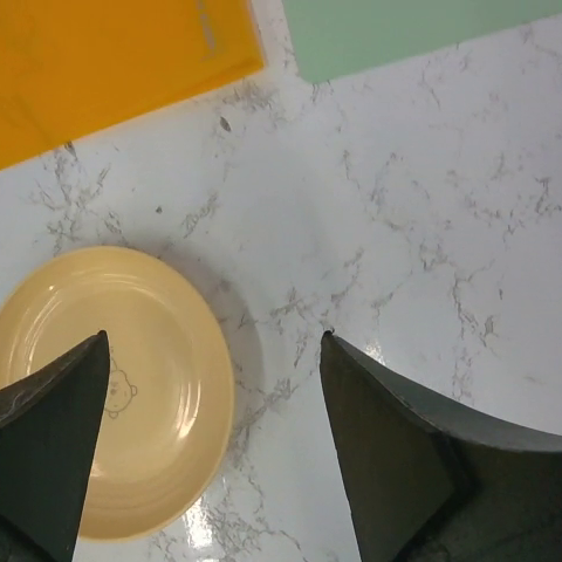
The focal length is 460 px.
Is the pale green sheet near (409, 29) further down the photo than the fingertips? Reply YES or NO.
NO
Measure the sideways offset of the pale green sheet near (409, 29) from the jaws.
13.6 centimeters right
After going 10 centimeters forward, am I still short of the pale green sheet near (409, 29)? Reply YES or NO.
YES
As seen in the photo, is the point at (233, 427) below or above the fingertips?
below
